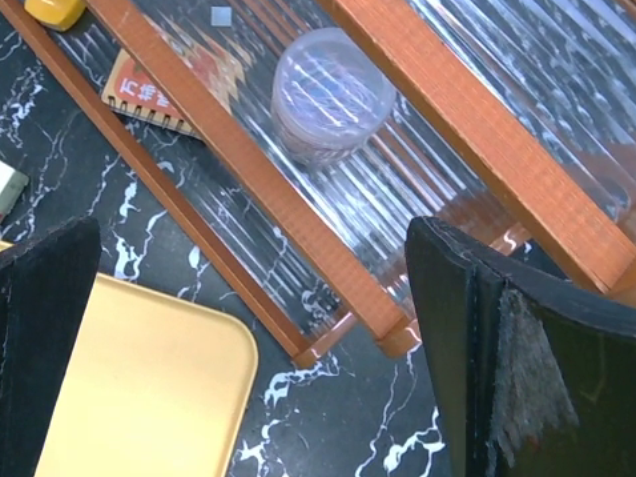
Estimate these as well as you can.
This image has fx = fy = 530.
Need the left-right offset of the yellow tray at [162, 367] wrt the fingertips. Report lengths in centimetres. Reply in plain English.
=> Best guess: 8.2cm to the left.
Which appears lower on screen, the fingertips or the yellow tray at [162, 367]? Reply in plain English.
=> In the photo, the yellow tray at [162, 367] appears lower than the fingertips.
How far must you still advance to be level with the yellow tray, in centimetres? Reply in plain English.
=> I'd say 5.8cm.
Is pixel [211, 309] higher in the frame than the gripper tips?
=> No.
